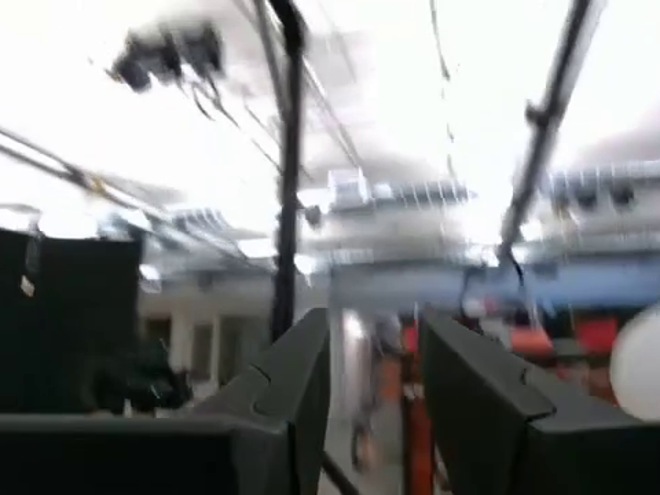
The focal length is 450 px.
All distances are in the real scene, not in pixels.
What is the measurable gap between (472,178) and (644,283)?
158.9 centimetres

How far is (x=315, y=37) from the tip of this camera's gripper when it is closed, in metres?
2.370

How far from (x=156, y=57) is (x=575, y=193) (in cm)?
304.6

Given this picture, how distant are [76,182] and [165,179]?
647 millimetres

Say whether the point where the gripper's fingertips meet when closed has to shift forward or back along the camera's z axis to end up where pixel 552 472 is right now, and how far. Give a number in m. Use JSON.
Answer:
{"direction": "back", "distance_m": 0.057}

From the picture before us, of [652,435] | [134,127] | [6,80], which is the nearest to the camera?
[652,435]

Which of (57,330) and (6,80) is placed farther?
(6,80)

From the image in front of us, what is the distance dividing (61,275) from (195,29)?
162.4cm

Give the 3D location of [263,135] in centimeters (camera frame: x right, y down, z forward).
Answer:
(-44.9, -75.3, 297.1)

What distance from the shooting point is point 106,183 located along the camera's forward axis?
11.356 ft

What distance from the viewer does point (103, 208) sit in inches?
144.83

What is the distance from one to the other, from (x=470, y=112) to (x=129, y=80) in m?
2.019

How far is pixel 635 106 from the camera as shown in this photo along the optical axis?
2.635 meters

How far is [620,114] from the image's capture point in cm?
270.1

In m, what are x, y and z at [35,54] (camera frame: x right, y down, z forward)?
(-1.493, -0.978, 2.209)

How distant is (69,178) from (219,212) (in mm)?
1196

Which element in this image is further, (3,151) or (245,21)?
(3,151)

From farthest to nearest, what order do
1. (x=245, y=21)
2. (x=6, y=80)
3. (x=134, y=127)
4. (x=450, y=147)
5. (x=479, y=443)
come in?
(x=450, y=147)
(x=134, y=127)
(x=6, y=80)
(x=245, y=21)
(x=479, y=443)

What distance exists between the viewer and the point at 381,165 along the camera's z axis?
336.1 centimetres

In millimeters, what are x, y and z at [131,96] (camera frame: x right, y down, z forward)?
(-1159, -878, 2560)

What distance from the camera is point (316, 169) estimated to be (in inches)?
132.88

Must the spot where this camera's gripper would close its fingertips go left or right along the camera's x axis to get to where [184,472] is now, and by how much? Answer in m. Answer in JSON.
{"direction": "left", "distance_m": 0.022}

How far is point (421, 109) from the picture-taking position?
2774 mm

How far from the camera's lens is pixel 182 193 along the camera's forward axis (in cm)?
367.3

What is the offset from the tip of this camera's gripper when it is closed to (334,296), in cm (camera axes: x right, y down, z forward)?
(3.6, 46.9, 433.3)

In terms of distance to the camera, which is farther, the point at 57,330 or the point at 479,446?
the point at 57,330

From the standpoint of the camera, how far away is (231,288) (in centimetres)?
488.6
